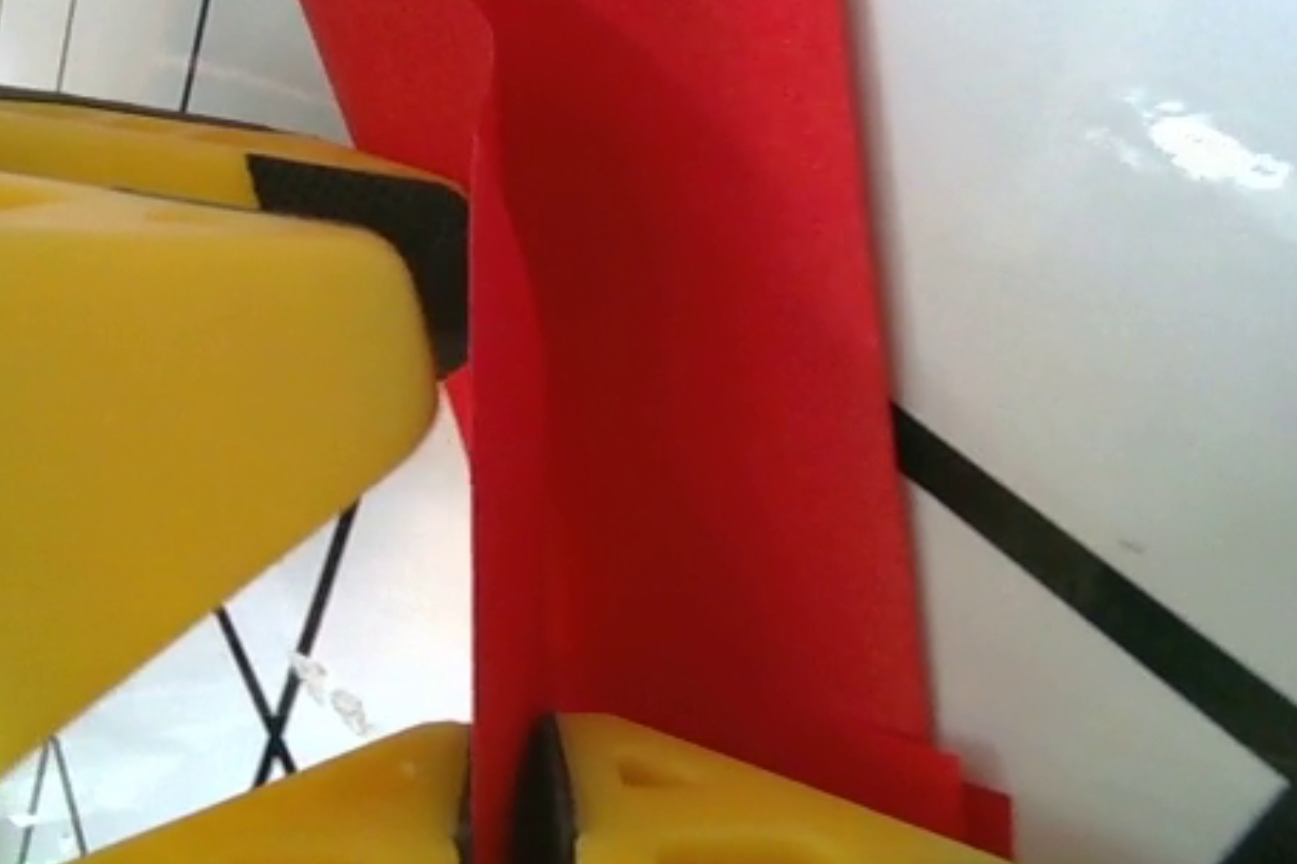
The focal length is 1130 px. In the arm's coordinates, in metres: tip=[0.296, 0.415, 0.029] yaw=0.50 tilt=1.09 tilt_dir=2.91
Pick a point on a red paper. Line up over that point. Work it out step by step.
Red paper: pixel (696, 232)
Where the gripper would land: (517, 775)
Gap right in the picture ~ 0.012 m
Gap up in the picture ~ 0.046 m
Picture right, in the arm's axes = (cos(yaw), sin(yaw)) = (cos(0.50), sin(0.50)) = (0.878, 0.479)
Picture up, in the arm's axes = (-sin(yaw), cos(yaw)) = (-0.479, 0.878)
Move = gap right * picture right + gap up * picture up = 0.012 * (0.878, 0.479) + 0.046 * (-0.479, 0.878) = (-0.011, 0.046) m
Target = tip + move = (0.296, 0.415) + (-0.011, 0.046) = (0.285, 0.461) m
Length of the move = sqrt((-0.011)**2 + 0.046**2) = 0.047 m
Already lined up (within 0.02 m)? 0.047 >= 0.02, so no
